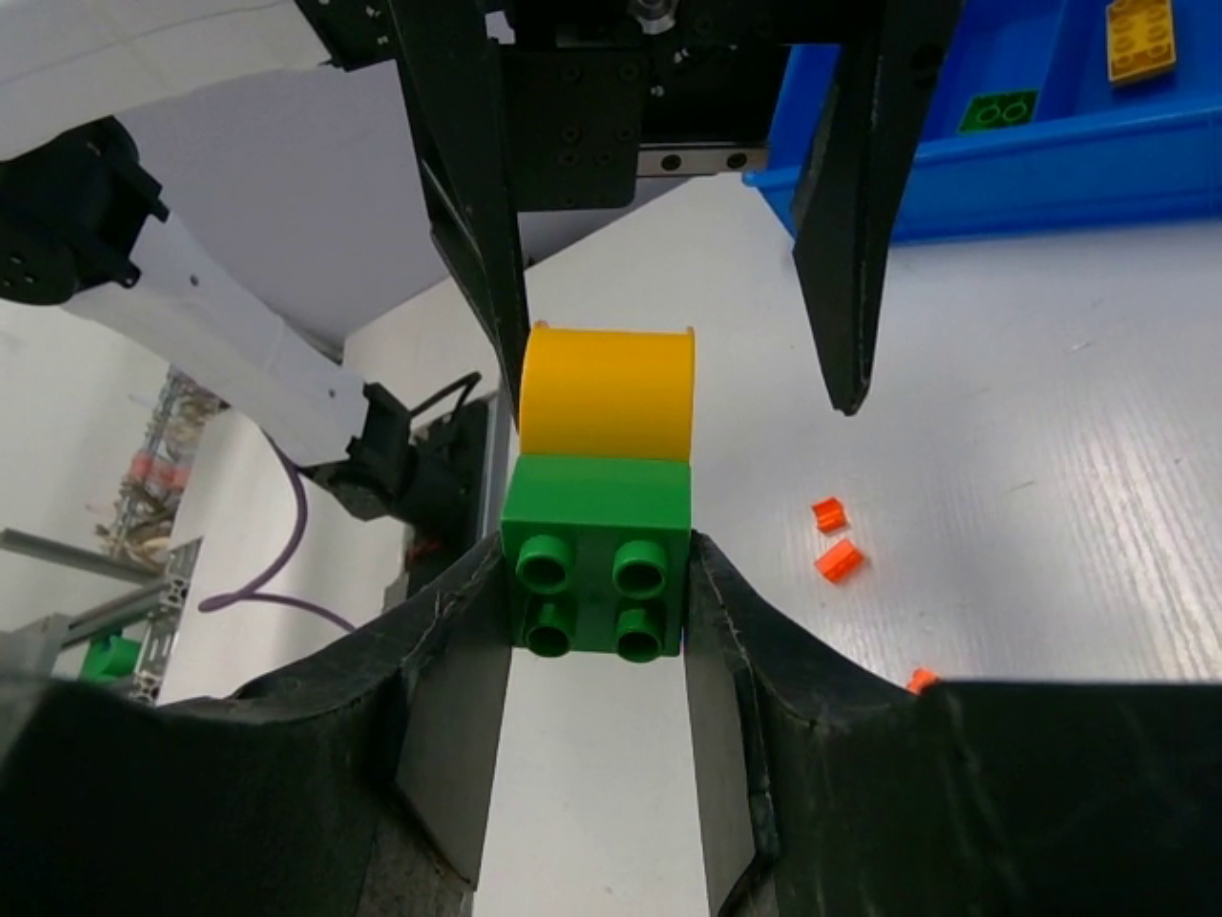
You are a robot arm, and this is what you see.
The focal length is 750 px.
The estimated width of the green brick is 3.0 cm.
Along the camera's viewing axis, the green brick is 12.3 cm out.
